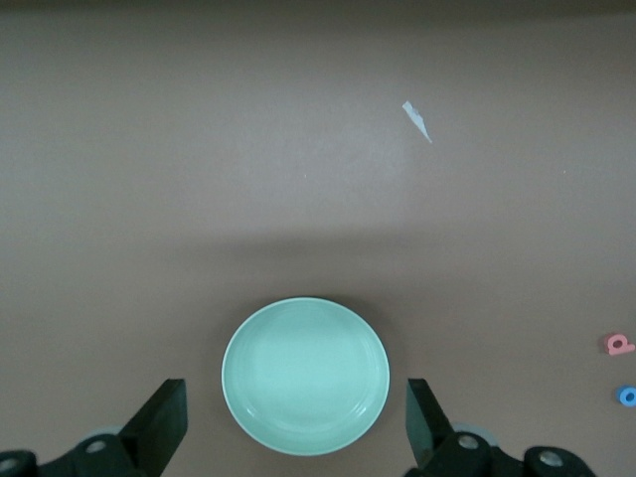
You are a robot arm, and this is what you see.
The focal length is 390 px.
[request] Say the depth of the white scrap at (417, 120). Give it in centimeters. No need to be exact. Tell me briefly.
[reply] Approximately 44 centimeters.
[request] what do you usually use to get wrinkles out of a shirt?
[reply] An iron
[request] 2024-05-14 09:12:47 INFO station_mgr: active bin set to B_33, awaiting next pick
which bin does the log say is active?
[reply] The active bin is B_33.
[request] Can you tell how far the point at (221, 387) is from the camera (centimeters)? No need to be exact. Tell me briefly.
[reply] 48 centimeters or so.
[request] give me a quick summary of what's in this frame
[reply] A round mint-green dish sits on a plain grey-brown surface between two black gripper fingers, with a small pale scrap further up and small pink and blue pieces at the right edge.
[request] Give me the range from the camera to the point at (561, 391). Give it in centimeters. No need to be exact. Tell me briefly.
[reply] Looks like 48 centimeters.
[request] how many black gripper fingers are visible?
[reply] Two fingers
